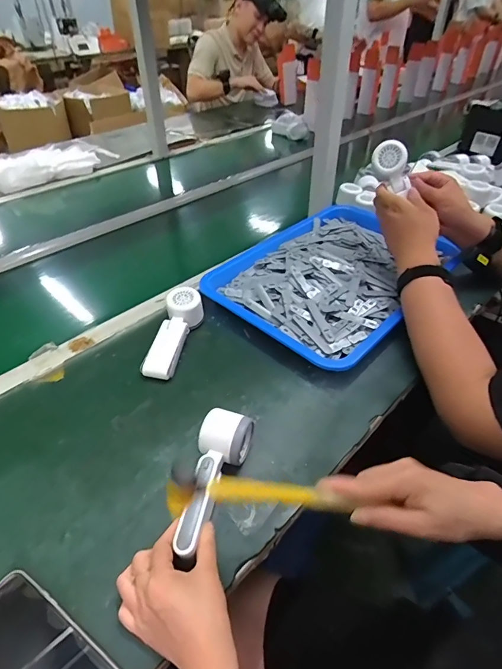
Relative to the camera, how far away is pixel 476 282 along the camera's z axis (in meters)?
0.753

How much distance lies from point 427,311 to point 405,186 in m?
0.258

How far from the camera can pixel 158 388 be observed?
56.6 centimetres

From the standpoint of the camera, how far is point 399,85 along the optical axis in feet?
6.505

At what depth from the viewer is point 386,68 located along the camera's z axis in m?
1.804

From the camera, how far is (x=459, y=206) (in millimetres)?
677

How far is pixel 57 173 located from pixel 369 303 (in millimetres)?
1032

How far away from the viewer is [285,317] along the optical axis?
0.628m

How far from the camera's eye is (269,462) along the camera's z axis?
18.71 inches

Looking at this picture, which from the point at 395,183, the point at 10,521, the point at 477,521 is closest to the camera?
the point at 477,521

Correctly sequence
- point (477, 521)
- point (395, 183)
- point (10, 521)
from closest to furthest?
point (477, 521) < point (10, 521) < point (395, 183)

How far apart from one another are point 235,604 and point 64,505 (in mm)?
267

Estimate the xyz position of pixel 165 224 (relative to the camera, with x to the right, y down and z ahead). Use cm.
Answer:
(-34.9, -44.8, 155.4)

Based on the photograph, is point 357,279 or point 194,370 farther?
point 357,279

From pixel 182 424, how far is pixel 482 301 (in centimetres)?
66.0

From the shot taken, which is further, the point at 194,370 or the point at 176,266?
the point at 176,266

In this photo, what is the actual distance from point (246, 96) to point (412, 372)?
73.10 inches

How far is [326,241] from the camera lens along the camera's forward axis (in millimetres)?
804

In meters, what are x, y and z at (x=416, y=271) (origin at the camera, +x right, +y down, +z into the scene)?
(0.256, -0.098, 0.591)

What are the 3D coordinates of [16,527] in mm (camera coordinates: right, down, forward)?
(-259, 214, 422)

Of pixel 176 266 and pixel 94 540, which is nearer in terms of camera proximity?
pixel 94 540

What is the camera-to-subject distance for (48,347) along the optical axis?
24.49 inches

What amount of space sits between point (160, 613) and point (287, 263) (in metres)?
0.577
